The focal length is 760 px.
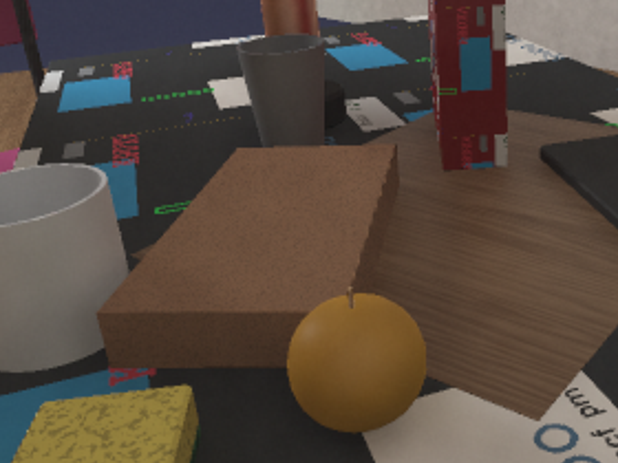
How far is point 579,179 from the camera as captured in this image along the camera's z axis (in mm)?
579

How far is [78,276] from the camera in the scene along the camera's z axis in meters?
0.45

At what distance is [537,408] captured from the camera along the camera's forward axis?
0.37 meters

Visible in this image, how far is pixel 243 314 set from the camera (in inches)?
16.58

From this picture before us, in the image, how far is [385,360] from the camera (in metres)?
0.35

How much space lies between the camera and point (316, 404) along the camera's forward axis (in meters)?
0.35

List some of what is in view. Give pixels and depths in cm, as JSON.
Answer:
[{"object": "cup", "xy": [285, 89], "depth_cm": 66.8}, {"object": "mug", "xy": [18, 267], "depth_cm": 43.8}, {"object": "box", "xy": [254, 259], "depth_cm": 47.2}]

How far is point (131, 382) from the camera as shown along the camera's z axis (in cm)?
44.3

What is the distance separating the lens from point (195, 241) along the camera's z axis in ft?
1.65
